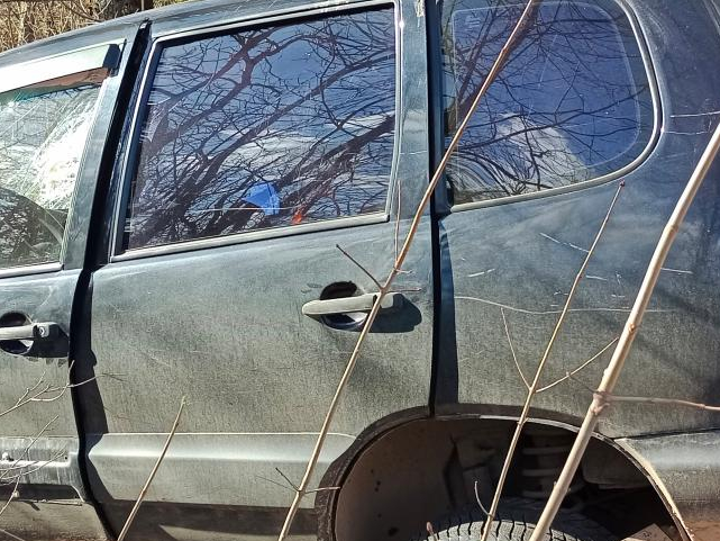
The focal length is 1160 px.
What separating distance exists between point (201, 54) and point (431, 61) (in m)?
0.71

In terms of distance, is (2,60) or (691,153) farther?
(2,60)

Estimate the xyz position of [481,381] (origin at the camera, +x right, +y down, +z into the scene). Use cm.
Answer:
(28, 25, 263)

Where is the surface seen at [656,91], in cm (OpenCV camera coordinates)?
(65, -39, 258)

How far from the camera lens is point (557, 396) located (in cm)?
257

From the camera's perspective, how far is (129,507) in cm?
317

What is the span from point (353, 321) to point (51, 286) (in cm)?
95

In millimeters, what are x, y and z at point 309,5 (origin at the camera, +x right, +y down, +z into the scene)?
(-131, -685, 3069)

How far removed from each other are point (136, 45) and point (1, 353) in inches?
37.1

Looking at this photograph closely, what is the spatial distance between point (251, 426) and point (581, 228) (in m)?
0.98

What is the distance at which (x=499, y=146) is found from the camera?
8.89 ft

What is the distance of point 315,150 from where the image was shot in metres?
2.95

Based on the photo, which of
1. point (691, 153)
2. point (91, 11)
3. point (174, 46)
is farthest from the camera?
point (91, 11)

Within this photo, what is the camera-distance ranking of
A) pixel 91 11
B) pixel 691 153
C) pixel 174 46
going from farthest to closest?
pixel 91 11 → pixel 174 46 → pixel 691 153

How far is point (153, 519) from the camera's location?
125 inches

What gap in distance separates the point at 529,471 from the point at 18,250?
5.15 ft

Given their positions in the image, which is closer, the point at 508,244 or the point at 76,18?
the point at 508,244

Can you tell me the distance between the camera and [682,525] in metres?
2.51

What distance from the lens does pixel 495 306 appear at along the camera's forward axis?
102 inches

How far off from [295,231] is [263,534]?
0.81 metres

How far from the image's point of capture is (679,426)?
249 cm

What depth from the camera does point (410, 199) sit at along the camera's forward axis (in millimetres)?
2761
